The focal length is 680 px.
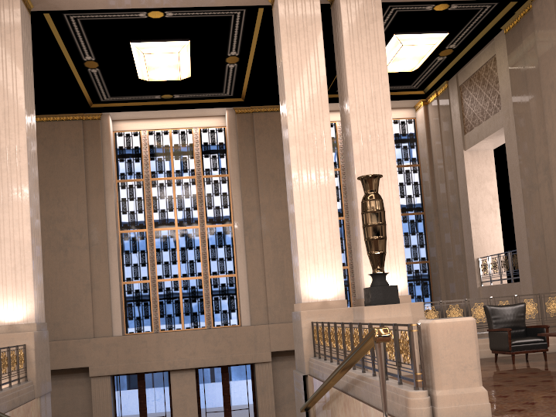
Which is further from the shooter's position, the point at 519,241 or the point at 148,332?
the point at 148,332

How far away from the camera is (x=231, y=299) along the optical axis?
17.8 m

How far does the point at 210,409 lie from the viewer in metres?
16.8

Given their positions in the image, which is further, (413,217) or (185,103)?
(413,217)

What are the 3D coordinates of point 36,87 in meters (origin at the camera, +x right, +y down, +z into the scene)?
(-5.38, -2.68, 15.35)

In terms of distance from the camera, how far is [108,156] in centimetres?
1744

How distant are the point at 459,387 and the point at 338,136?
13890 millimetres

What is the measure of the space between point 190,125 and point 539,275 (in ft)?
31.9

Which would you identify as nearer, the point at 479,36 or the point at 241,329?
the point at 479,36

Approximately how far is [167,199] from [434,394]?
1342 centimetres

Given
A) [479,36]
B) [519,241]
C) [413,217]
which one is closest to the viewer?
[519,241]

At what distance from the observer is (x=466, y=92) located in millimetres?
16285

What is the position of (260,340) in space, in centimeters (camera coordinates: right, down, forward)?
(-44, 326, 1673)

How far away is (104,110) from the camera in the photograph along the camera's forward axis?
1740 cm

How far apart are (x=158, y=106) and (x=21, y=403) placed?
1006 centimetres

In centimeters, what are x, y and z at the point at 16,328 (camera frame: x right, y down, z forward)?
(-391, 179, 1004)

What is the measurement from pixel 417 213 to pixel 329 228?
8.42 metres

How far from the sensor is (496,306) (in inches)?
392

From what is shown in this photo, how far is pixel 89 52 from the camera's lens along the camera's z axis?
46.1ft

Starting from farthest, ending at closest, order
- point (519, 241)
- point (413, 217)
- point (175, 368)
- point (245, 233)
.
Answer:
point (413, 217)
point (245, 233)
point (175, 368)
point (519, 241)

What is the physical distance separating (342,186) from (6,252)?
10.3 metres

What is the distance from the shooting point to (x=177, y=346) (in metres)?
16.5

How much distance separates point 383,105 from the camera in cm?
1130
